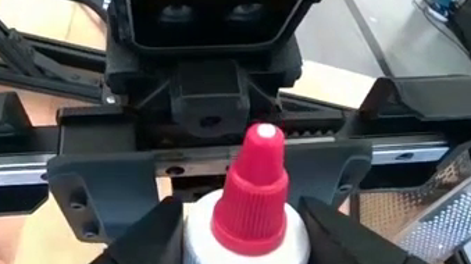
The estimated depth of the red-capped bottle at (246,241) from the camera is 8.7 cm.
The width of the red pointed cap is 1.2 cm.
